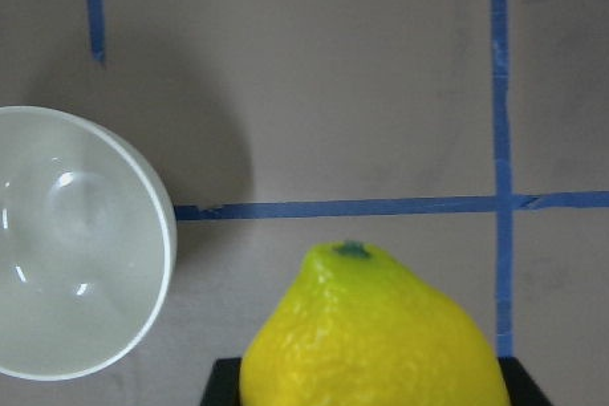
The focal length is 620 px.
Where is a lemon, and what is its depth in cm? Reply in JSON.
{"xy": [372, 378], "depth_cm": 12.7}
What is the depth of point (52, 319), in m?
0.379
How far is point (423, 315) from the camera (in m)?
0.137
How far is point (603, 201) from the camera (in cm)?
37.3
